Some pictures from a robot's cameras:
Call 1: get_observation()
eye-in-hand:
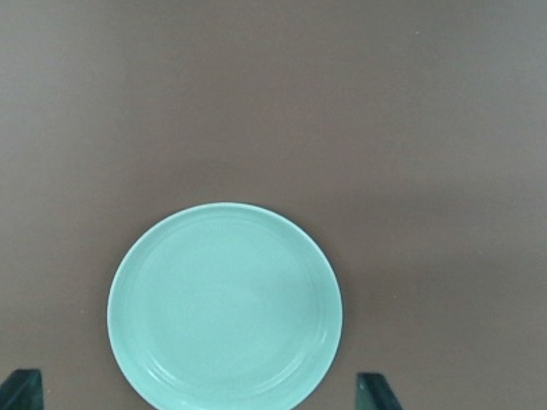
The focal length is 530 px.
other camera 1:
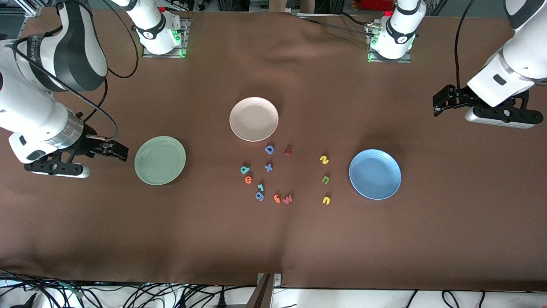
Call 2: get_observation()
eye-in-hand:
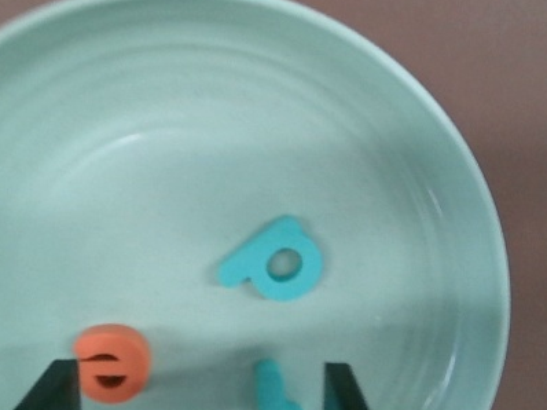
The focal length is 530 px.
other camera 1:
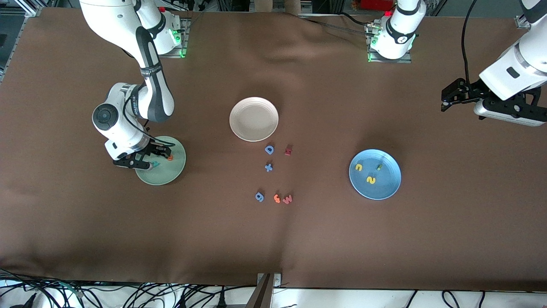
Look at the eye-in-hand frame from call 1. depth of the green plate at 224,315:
47.3cm.
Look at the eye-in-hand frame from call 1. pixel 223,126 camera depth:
45.3cm.
